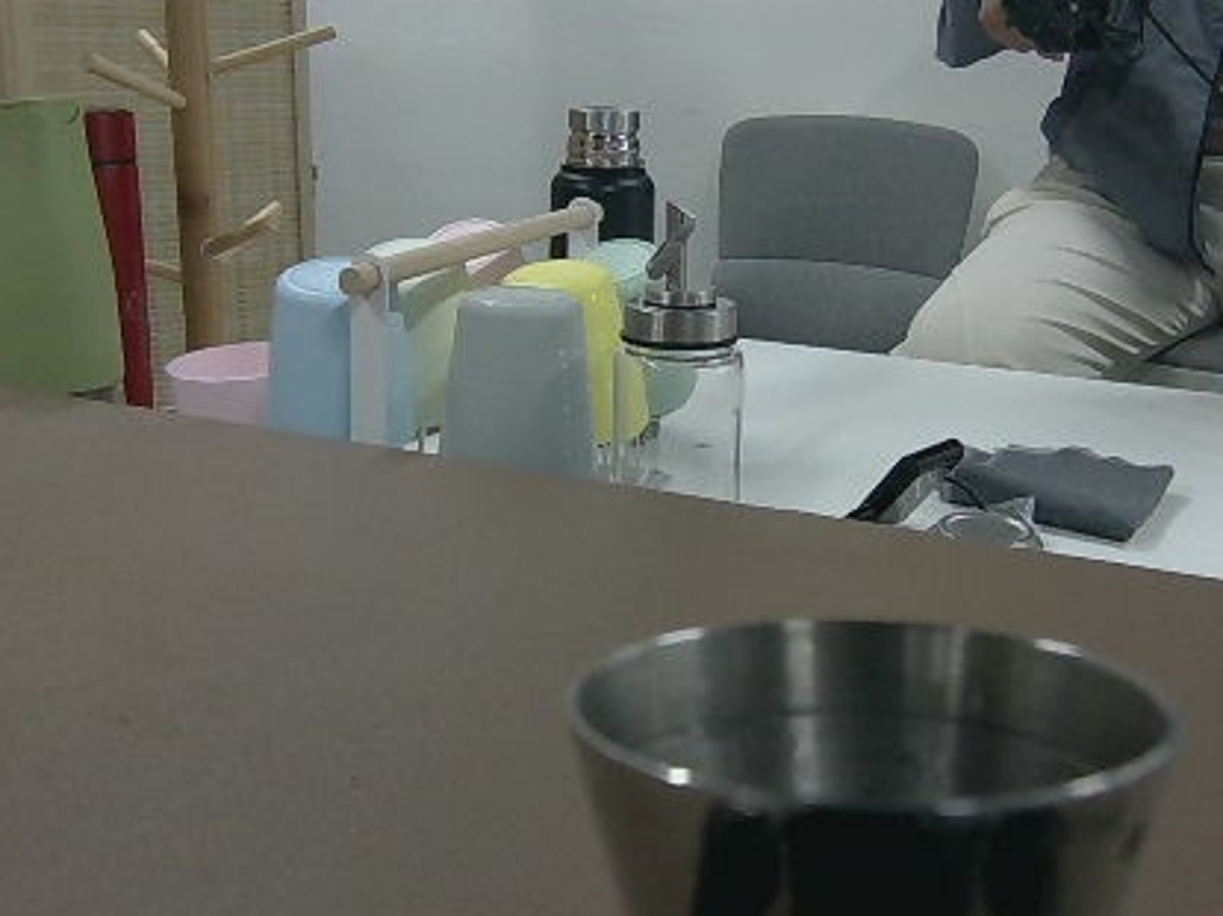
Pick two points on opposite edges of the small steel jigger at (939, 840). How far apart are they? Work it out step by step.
True span ≈ 8.7 cm
Edges: (611, 840), (1141, 840)
Span in pixels = 1141 - 611 = 530 px
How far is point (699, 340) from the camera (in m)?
0.595
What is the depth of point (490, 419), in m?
0.614
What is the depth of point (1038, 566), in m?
0.487
